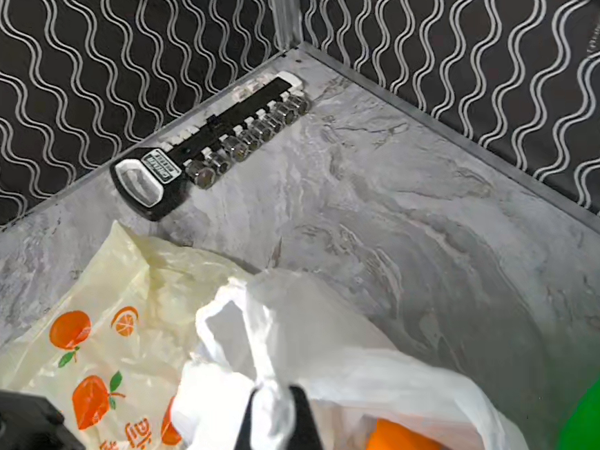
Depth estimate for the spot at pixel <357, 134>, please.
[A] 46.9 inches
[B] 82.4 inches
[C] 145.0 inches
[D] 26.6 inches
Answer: D
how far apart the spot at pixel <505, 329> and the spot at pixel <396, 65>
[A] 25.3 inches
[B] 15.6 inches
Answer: B
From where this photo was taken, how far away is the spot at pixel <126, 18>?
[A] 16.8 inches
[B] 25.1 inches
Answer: B
